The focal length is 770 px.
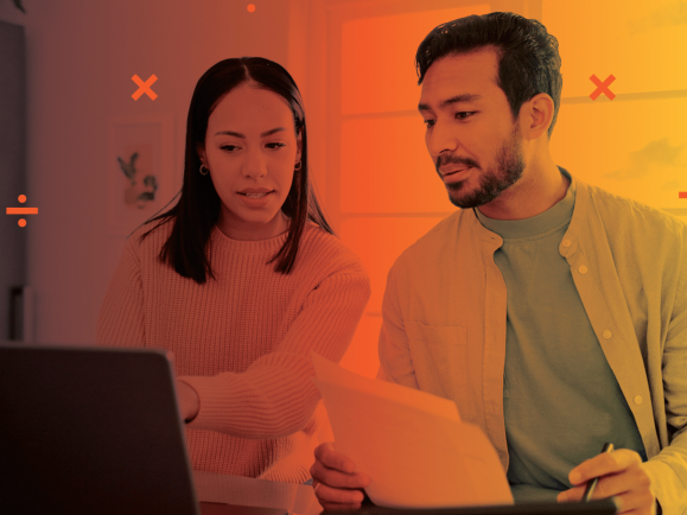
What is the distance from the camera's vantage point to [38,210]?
113 inches

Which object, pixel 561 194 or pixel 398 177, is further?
pixel 398 177

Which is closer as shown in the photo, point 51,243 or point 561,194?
point 561,194

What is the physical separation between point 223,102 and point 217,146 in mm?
84

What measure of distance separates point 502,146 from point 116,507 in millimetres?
895

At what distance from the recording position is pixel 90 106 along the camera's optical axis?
2.77 metres

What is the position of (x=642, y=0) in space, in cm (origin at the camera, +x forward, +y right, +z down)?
(229, 84, -73)

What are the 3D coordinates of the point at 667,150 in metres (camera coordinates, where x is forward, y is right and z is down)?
(2.28, 0.90, -0.30)

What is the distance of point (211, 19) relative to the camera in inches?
100

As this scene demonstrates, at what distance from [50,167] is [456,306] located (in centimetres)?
201

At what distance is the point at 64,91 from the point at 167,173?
57cm

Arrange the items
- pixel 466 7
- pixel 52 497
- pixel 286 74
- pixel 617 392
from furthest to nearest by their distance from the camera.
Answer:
pixel 466 7 → pixel 286 74 → pixel 617 392 → pixel 52 497

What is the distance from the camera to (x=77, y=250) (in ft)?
9.20

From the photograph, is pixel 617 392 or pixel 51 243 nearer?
pixel 617 392

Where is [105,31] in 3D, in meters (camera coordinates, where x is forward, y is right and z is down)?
(2.73, -0.87, -0.82)

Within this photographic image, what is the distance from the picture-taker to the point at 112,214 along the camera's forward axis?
2.73 meters

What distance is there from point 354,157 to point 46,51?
4.17ft

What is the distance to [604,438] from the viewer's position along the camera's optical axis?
1.27 m

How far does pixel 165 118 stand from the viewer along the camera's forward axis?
2615mm

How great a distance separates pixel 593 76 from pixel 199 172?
1362 millimetres

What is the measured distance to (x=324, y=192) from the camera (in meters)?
2.57

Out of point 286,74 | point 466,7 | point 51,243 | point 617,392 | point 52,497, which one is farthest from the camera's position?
point 51,243

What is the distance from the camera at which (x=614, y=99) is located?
7.63ft
